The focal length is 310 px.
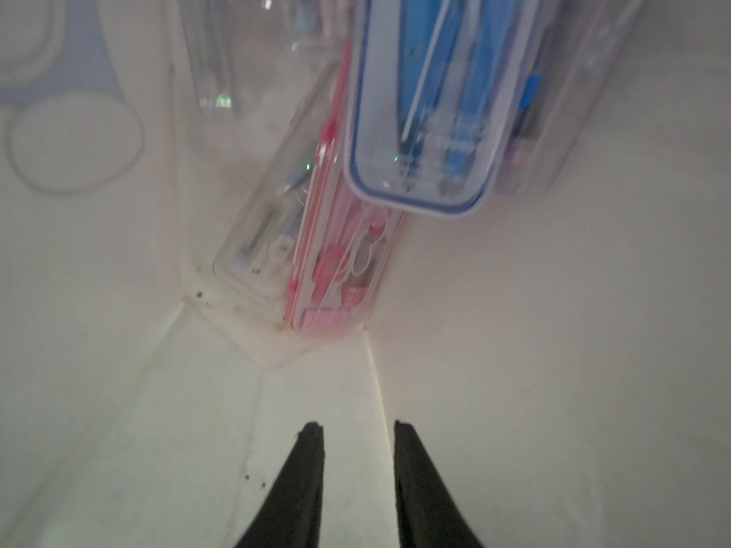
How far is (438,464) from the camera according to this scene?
8.56 inches

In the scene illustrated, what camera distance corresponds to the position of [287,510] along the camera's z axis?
0.063 metres

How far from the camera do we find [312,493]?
0.081m

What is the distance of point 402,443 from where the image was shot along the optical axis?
86 mm

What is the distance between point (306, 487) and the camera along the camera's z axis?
0.233 ft

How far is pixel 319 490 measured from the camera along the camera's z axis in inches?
3.77

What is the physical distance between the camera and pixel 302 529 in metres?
0.065
